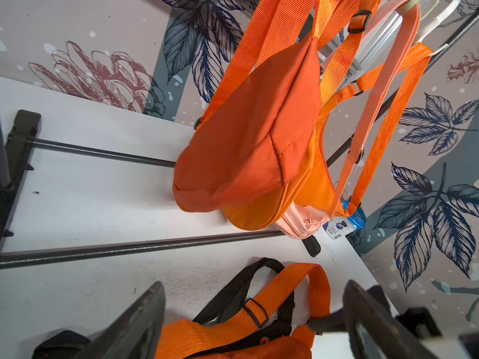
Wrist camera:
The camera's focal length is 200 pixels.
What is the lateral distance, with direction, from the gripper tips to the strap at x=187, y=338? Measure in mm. Close to 76 millimetres to the left.
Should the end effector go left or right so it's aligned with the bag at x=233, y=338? Left.
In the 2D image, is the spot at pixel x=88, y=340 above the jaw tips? No.
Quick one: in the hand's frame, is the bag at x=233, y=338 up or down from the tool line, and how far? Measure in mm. Go 227 millimetres down.
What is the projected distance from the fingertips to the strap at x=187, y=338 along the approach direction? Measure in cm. Still 6.6 centimetres.
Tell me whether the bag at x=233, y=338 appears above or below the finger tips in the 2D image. In the 2D image, the bag at x=233, y=338 is below the finger tips.
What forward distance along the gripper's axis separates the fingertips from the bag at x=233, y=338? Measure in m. Estimated 0.092 metres.
